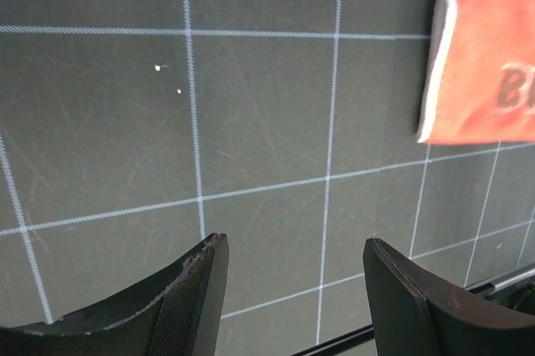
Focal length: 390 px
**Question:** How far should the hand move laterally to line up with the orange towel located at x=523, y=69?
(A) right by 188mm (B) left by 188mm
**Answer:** (A)

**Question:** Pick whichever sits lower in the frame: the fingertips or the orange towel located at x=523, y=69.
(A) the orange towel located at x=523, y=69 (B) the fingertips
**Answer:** (B)

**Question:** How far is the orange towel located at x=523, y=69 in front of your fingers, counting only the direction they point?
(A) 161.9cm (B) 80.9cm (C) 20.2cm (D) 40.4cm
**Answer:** (C)

